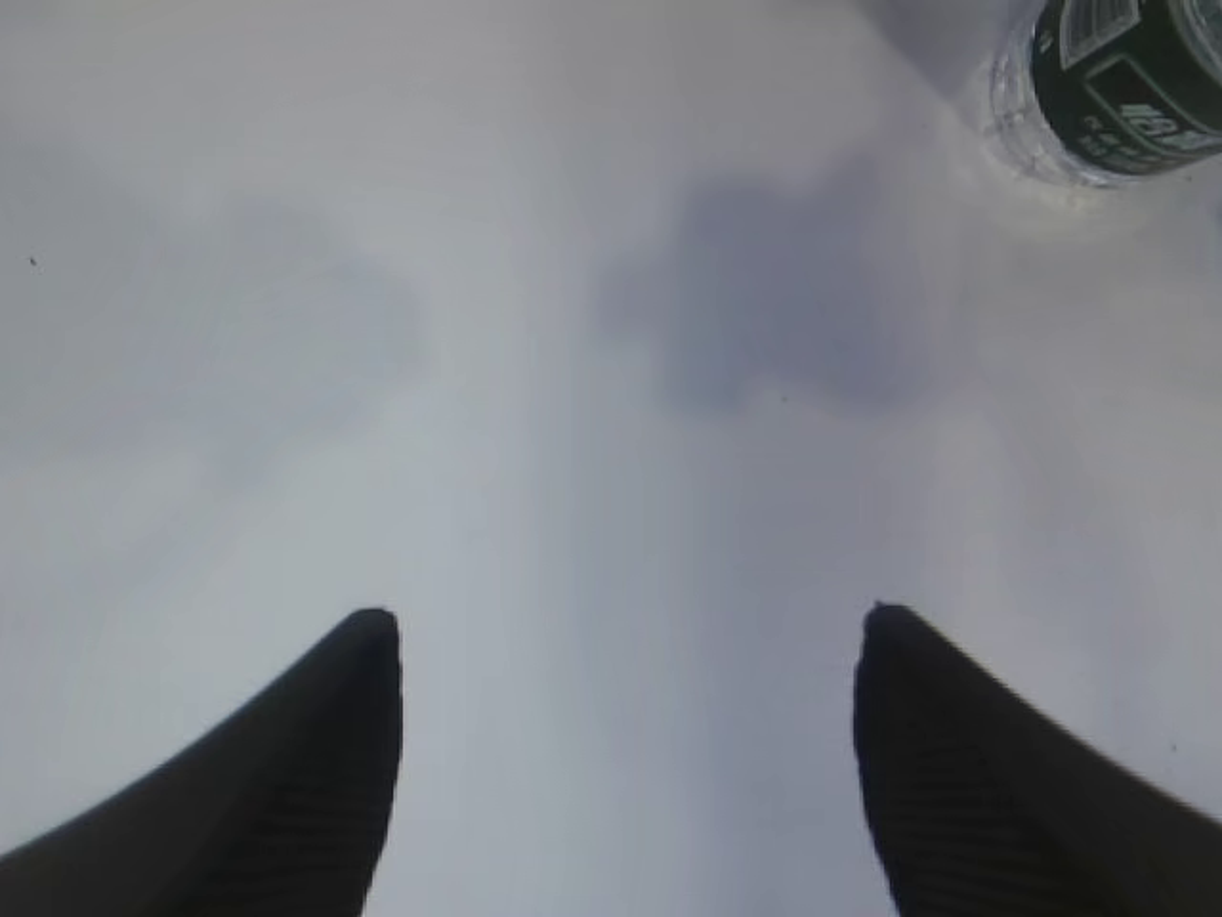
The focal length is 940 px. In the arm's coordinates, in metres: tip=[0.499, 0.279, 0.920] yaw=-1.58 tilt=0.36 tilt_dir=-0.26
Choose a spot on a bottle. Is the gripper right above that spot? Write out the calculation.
Bottle: at (1104, 86)
Spot straight below the gripper: (573, 528)
Error right in the image ≈ 0.122 m
Error up in the image ≈ 0.110 m
Image right, in the arm's axes = (cos(yaw), sin(yaw)) = (cos(-1.58), sin(-1.58)) = (-0.009, -1.000)
Image up, in the arm's axes = (-sin(yaw), cos(yaw)) = (1.000, -0.009)
Move = error right · image right + error up · image up = 0.122 · (-0.009, -1.000) + 0.110 · (1.000, -0.009) = (0.109, -0.123) m
Target = tip + move = (0.499, 0.279) + (0.109, -0.123) = (0.608, 0.156) m
Distance to move = √(0.109² + (-0.123)²) = 0.164 m
Lined up (within 0.02 m)? 0.164 ≥ 0.02, so no
